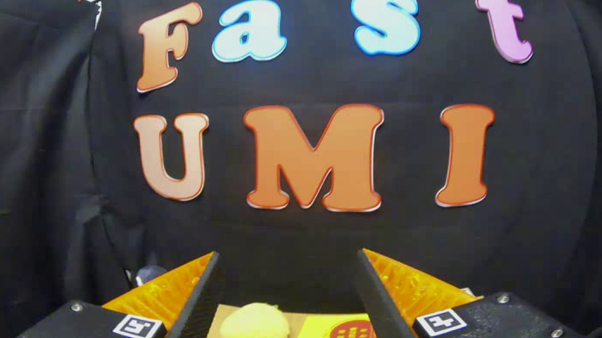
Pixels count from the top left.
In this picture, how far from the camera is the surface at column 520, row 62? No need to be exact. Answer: Looks like 24 inches.
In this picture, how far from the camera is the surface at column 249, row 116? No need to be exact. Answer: Looks like 31 inches.
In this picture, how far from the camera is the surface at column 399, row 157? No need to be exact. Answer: Looks like 28 inches.
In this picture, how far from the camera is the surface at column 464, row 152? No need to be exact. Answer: Looks like 27 inches.
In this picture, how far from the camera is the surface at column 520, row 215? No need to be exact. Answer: Looks like 26 inches.
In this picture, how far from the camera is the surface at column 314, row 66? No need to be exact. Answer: Looks like 28 inches.
